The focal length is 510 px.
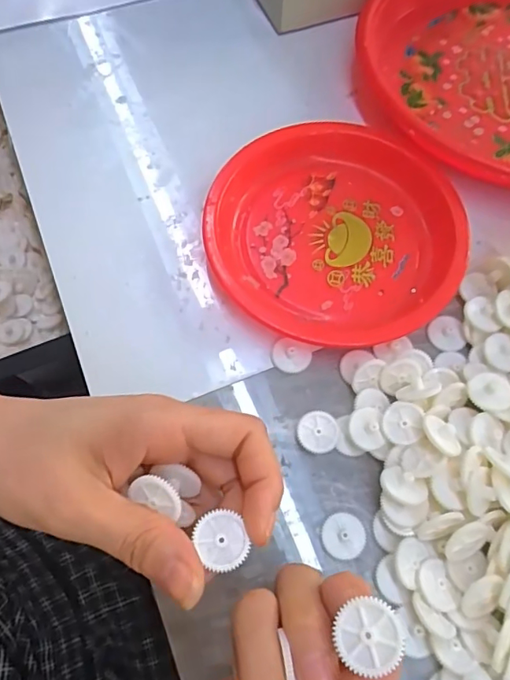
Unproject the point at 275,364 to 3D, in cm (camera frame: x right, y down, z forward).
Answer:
(1.2, 1.3, 28.3)

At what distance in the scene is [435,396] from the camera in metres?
0.261

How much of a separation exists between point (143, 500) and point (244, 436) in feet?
0.151

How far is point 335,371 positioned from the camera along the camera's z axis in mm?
282

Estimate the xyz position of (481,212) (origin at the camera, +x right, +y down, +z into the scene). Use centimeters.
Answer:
(16.6, -9.3, 37.3)

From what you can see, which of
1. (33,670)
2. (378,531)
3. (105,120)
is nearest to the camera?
(378,531)

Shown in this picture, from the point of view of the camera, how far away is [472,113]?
350 mm

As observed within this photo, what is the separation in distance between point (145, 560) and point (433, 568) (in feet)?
0.448

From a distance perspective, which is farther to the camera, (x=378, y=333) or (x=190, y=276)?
(x=190, y=276)

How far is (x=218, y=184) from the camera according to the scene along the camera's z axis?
1.017ft

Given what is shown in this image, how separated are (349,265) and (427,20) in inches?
8.45

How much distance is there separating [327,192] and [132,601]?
28.3 centimetres

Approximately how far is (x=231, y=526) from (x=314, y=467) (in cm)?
8.2

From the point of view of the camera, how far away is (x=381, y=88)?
13.42 inches

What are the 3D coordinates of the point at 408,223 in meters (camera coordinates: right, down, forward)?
(0.096, -0.073, 0.319)

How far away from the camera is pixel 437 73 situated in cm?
36.8

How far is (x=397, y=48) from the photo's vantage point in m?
0.363

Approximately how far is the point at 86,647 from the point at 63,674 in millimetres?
20

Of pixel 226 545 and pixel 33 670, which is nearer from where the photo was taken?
pixel 226 545

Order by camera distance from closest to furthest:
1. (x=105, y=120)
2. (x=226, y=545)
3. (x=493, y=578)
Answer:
(x=226, y=545)
(x=493, y=578)
(x=105, y=120)

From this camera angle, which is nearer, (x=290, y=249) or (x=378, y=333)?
(x=378, y=333)

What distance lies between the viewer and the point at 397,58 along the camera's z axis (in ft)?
1.186

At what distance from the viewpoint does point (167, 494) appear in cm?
19.5
